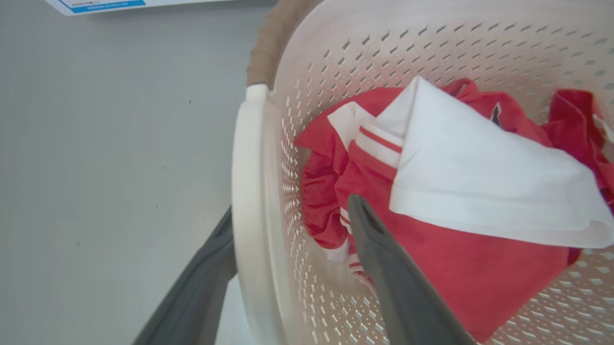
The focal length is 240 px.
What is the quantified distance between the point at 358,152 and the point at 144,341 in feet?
0.473

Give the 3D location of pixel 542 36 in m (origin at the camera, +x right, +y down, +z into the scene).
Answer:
(0.169, -0.097, 0.163)

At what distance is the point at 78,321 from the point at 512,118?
1.427 ft

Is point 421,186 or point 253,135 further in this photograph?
point 421,186

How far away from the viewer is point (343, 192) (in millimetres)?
186

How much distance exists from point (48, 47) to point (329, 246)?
1.161 ft

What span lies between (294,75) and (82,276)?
0.289 metres

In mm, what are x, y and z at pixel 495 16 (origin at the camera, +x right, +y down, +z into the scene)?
(119, -99, 145)

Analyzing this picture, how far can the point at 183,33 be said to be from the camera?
239 mm

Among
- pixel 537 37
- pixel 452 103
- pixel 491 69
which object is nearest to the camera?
pixel 452 103

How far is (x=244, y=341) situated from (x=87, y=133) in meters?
0.262

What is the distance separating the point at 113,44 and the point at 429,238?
336mm

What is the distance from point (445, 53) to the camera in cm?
17.6

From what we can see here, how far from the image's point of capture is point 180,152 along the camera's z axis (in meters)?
0.239

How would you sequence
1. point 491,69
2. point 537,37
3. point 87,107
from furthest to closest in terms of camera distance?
point 87,107 → point 491,69 → point 537,37

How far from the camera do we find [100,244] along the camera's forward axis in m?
0.235

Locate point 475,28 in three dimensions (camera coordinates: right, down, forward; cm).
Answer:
(11.2, -9.6, 15.4)

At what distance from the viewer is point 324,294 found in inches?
8.05

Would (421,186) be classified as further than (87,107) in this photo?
No

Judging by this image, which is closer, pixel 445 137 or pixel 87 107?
pixel 445 137

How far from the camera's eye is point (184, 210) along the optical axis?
0.240m

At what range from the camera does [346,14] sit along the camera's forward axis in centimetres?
11.9

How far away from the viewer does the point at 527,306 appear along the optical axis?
192 mm
